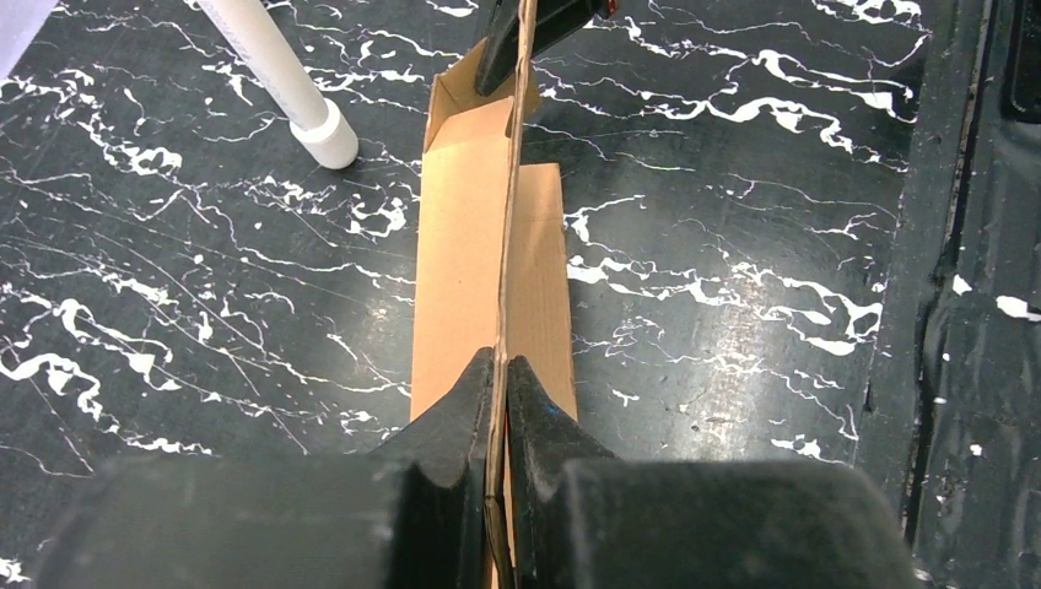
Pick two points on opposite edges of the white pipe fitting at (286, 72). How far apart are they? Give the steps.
Real size ≈ 2.4 cm
Opposite edges: (265, 89), (300, 63)
Apparent size = √((300 - 265)² + (89 - 63)²) = 44 px
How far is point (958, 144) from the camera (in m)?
0.346
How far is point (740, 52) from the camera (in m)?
0.380
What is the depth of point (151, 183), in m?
0.404
